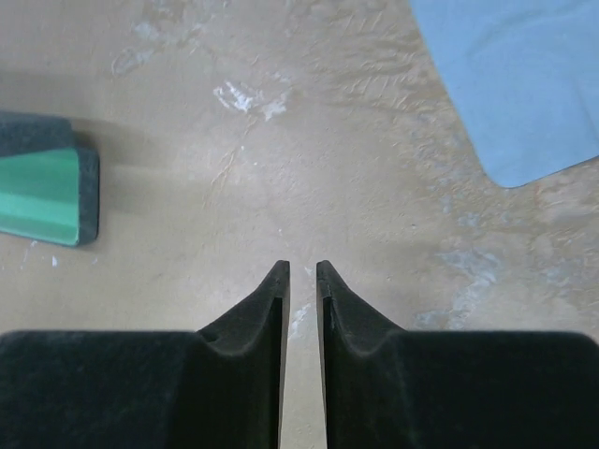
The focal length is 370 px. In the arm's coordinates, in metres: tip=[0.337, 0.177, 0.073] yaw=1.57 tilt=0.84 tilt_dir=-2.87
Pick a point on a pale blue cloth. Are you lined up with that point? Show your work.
Pale blue cloth: at (524, 75)
Where the gripper would land if it went straight down: (335, 247)
Gap right in the picture: about 0.091 m
Gap up in the picture: about 0.084 m
Picture right, in the arm's axes = (cos(yaw), sin(yaw)) = (cos(1.57), sin(1.57)) = (0.001, 1.000)
Picture up, in the arm's axes = (-sin(yaw), cos(yaw)) = (-1.000, 0.001)
Move = gap right * picture right + gap up * picture up = 0.091 * (0.001, 1.000) + 0.084 * (-1.000, 0.001) = (-0.084, 0.091) m
Target = tip + move = (0.337, 0.177) + (-0.084, 0.091) = (0.253, 0.268) m
Length of the move = sqrt((-0.084)^2 + 0.091^2) = 0.124 m
Lined up (within 0.02 m)? 0.124 >= 0.02, so no
